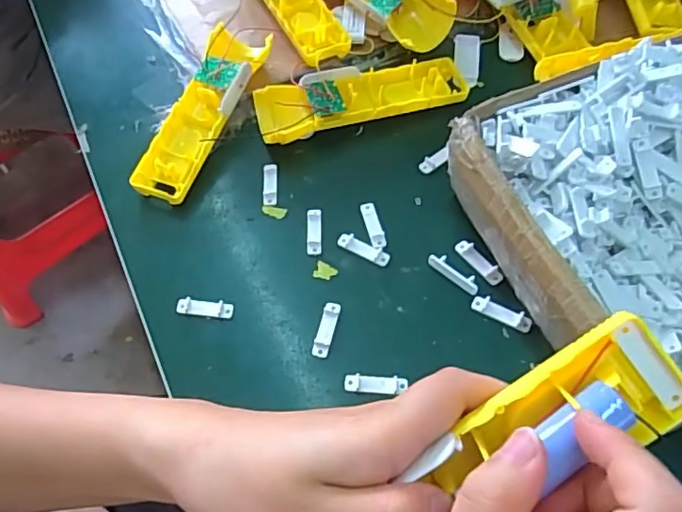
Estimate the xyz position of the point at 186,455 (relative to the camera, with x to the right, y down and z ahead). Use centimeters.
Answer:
(-5.8, 7.5, 22.3)

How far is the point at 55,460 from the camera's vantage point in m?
0.259

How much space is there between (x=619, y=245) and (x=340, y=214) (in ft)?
0.586

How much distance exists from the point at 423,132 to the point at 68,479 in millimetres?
340

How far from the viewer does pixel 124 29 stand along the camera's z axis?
549 mm

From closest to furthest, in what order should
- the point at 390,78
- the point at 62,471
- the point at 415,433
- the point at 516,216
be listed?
the point at 415,433 < the point at 62,471 < the point at 516,216 < the point at 390,78

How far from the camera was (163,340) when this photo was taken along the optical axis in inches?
15.01

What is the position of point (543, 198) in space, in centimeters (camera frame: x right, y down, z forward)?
(12.2, -3.5, 36.2)

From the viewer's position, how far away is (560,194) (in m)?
0.355

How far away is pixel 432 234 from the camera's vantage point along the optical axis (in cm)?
41.4

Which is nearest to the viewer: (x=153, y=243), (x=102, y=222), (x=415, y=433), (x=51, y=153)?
(x=415, y=433)

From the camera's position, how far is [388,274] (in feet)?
1.315

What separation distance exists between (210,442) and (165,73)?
15.09 inches

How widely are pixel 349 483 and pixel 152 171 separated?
0.995 feet

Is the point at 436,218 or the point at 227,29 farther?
the point at 227,29

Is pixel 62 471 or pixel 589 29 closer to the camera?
pixel 62 471

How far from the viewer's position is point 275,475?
0.676 ft

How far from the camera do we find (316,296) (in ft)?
1.281

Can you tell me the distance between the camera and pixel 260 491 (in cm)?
20.6

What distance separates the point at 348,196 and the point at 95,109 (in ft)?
0.776

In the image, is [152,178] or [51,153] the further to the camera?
[51,153]

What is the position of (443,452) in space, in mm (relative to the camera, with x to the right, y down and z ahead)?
(36, 70, 216)
